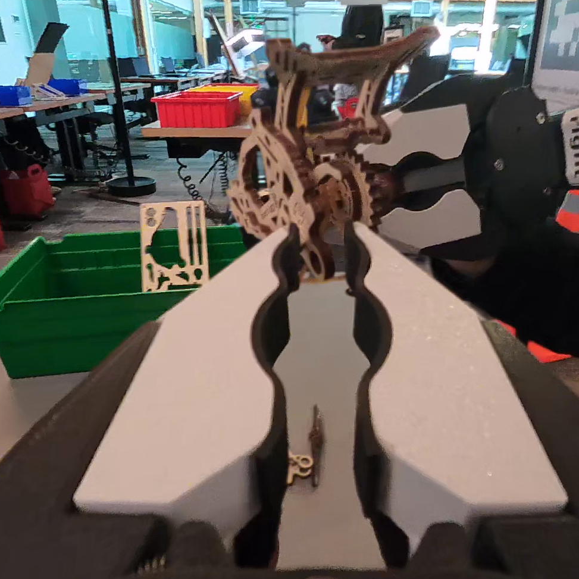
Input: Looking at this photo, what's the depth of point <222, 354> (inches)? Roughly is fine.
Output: roughly 3 in
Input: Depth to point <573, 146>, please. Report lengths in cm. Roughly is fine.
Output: roughly 24 cm
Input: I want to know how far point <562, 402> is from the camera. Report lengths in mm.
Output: roughly 74 mm
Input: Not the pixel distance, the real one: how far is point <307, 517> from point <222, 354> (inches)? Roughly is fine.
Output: roughly 14 in
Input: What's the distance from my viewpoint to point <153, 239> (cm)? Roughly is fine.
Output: roughly 71 cm
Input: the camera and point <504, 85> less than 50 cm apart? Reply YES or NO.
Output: YES
